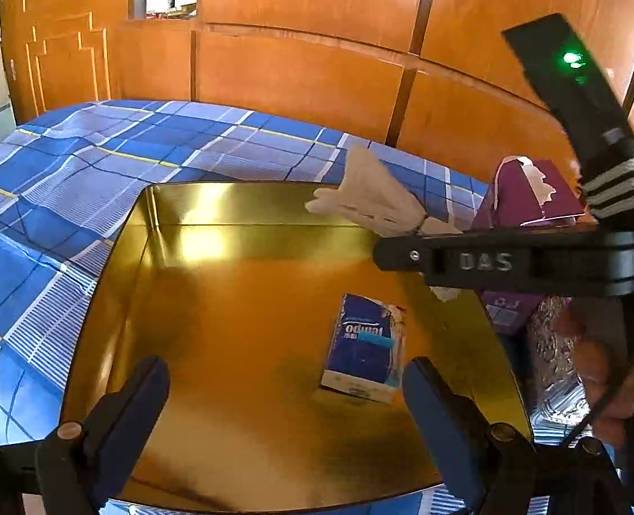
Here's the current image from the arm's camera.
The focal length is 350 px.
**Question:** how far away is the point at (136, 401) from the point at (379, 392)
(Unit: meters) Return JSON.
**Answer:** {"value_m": 0.18}

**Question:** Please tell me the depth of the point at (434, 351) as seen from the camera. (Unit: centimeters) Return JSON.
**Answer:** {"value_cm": 27}

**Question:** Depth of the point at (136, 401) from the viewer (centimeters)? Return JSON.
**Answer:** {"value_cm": 8}

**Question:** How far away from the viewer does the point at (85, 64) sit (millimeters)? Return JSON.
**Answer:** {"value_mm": 964}

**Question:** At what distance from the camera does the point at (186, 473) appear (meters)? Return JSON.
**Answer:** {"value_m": 0.17}

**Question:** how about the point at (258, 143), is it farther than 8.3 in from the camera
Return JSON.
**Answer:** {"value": true}

